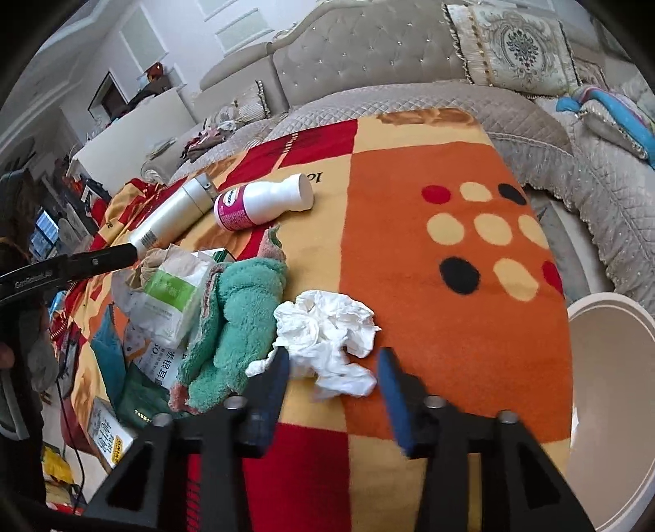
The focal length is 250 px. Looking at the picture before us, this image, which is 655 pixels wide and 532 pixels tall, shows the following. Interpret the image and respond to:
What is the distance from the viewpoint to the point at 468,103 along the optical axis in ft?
2.070

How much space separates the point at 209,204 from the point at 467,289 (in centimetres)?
37.6

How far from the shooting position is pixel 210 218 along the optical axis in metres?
0.349

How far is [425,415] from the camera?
71mm

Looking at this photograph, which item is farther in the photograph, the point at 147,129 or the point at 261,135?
the point at 147,129

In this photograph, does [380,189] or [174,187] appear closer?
[380,189]

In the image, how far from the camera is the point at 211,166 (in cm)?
56.9

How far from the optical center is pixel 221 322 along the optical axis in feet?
0.515

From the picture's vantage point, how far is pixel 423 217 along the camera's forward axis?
0.198 m

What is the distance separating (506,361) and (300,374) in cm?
11.8

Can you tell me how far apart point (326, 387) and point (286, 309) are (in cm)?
5.4

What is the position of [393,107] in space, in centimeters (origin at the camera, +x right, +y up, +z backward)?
(24.5, 70.4, -76.4)

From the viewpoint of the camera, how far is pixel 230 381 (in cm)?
13.9

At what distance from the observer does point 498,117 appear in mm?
591

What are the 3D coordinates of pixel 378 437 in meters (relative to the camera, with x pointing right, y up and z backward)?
(0.026, -0.079, -0.117)

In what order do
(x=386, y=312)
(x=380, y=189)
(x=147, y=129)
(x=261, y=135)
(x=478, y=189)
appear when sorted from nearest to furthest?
(x=386, y=312), (x=478, y=189), (x=380, y=189), (x=261, y=135), (x=147, y=129)

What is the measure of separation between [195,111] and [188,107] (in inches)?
6.10
